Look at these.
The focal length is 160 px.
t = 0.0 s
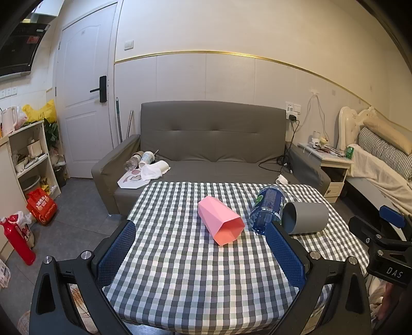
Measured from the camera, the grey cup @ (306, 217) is 260 mm away.
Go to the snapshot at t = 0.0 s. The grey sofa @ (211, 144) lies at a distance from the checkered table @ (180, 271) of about 1017 mm.
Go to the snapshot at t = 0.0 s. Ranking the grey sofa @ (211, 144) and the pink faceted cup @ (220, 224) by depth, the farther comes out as the grey sofa.
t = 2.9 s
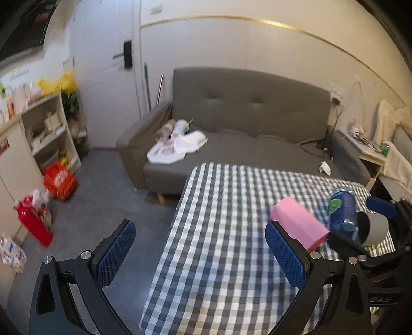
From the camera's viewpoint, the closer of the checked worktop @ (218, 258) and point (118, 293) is the checked worktop @ (218, 258).
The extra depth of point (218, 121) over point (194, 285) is 846 mm.
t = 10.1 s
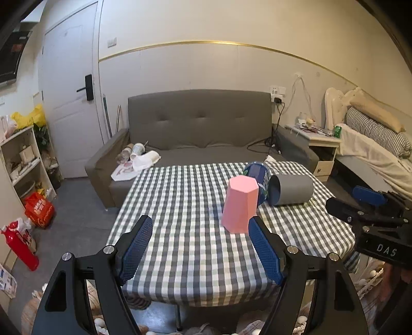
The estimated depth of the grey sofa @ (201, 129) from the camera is 1163 mm.
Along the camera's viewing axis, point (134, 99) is 1060 mm out.
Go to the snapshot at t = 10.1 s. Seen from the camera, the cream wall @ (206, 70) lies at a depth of 1048 mm.
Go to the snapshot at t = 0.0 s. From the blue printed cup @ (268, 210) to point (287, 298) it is 170 mm.
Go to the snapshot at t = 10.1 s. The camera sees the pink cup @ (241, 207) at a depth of 251 mm.
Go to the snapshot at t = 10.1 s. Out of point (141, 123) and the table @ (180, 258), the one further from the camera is point (141, 123).
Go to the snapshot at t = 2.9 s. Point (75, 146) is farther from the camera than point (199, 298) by 1133 mm.
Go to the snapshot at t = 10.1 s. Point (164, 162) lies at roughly 995 mm from the camera.
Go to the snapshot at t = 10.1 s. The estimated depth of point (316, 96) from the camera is 1133 mm.
